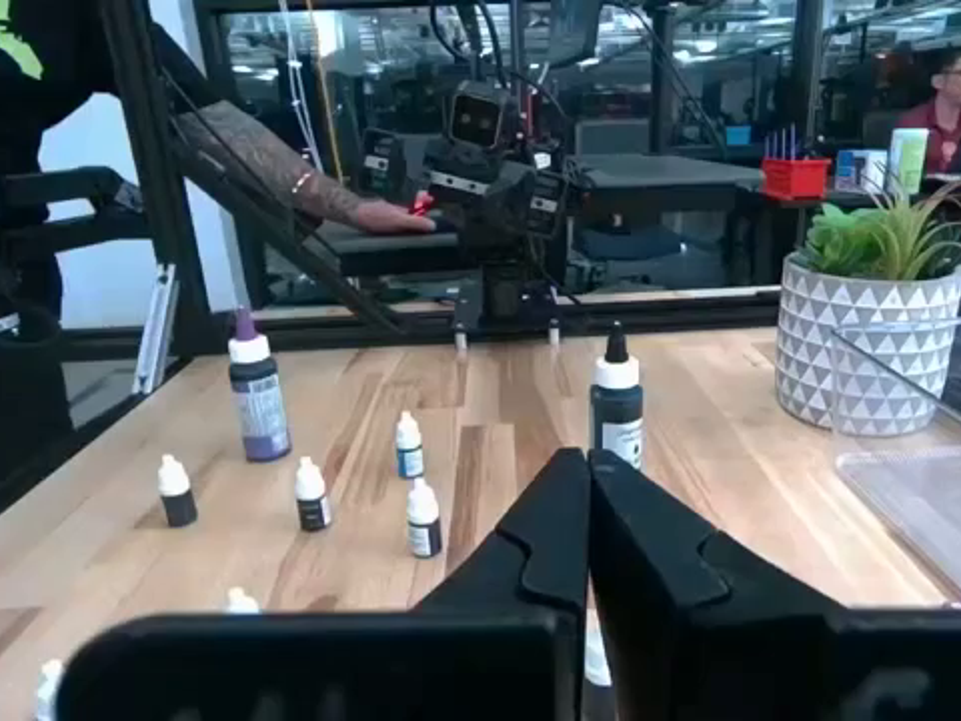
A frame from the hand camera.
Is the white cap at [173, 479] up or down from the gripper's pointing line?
down
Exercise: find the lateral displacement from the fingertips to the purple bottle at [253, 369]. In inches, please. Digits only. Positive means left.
8.3
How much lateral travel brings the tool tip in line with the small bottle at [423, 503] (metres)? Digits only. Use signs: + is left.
0.069
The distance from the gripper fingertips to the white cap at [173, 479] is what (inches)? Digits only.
15.5
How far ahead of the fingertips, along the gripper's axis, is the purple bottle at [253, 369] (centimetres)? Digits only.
35.3
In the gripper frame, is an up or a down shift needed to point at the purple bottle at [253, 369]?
down
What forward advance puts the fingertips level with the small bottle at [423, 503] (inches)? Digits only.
9.0
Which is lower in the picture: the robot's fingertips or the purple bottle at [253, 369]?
the robot's fingertips
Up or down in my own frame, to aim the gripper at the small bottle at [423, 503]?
down
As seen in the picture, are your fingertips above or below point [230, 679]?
above
